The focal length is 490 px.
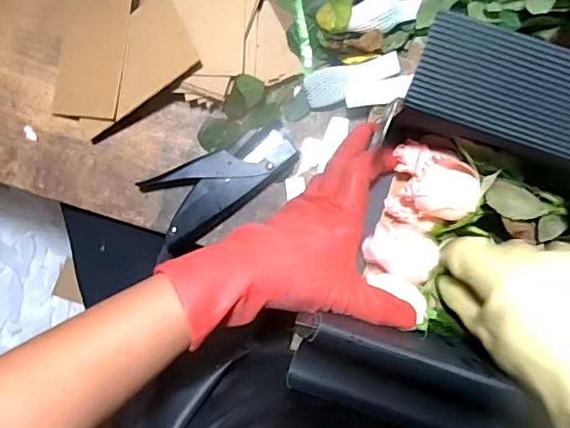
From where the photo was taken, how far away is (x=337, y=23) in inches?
17.43

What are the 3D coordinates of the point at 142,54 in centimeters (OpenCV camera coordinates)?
(-12.9, -14.5, 44.8)

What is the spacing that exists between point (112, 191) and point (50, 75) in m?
0.127

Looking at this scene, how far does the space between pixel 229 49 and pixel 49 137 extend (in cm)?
20.0

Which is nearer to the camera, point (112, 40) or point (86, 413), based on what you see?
point (86, 413)

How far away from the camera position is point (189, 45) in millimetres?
440

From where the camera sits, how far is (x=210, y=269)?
1.028 ft

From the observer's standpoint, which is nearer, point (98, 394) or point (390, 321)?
point (98, 394)

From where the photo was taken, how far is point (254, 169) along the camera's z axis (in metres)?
0.460

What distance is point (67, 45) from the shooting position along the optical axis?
46.8cm

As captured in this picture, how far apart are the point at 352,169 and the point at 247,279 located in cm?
11.2

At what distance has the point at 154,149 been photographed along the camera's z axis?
48.2 centimetres

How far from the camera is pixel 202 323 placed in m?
0.304

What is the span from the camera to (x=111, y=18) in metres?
0.456

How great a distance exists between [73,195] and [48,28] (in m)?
0.161

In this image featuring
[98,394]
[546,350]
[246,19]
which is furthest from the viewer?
[246,19]

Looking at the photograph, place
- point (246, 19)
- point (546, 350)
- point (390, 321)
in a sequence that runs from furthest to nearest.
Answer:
1. point (246, 19)
2. point (390, 321)
3. point (546, 350)

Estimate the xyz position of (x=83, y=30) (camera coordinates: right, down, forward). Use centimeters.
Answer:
(-18.9, -17.2, 46.3)

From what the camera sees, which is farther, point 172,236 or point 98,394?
point 172,236

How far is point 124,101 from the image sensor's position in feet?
1.482

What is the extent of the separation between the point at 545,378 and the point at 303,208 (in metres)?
0.184

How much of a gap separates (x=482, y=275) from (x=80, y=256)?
0.400 metres

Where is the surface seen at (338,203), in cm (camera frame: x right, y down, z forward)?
(3.8, -0.8, 35.4)
